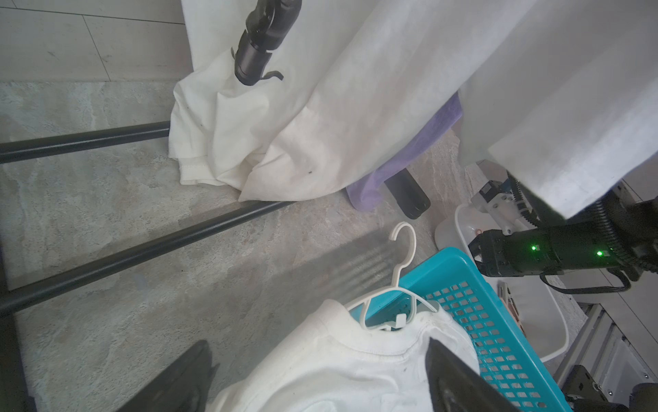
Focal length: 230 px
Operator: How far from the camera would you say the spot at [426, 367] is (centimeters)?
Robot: 9.0 cm
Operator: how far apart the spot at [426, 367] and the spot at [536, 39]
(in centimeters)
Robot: 20.6 cm
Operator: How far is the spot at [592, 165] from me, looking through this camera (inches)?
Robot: 4.8 in
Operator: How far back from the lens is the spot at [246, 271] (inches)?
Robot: 11.8 in
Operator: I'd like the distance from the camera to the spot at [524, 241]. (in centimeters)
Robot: 29.3 cm
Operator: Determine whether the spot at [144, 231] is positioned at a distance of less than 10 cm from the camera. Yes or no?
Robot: No
